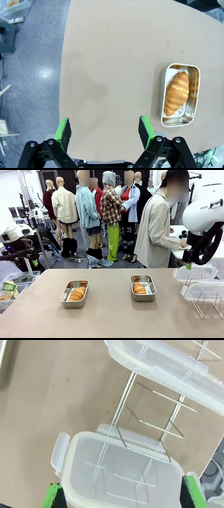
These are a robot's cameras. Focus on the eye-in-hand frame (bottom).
<question>please estimate depth for the point at (95,493)
Answer in metres. Use a full sentence.</question>
<answer>The camera sees the point at (95,493) at a depth of 0.223 m.</answer>
<question>Depth reading at the translucent lid near (116,469), in metres? Use a full sentence.</question>
<answer>By my estimate, the translucent lid near (116,469) is 0.277 m from the camera.</answer>
<question>Estimate the true distance between the translucent lid near (116,469) and the point at (74,481). Answer in metres. Use a full sentence.</question>
<answer>The translucent lid near (116,469) and the point at (74,481) sit about 0.073 m from each other.</answer>
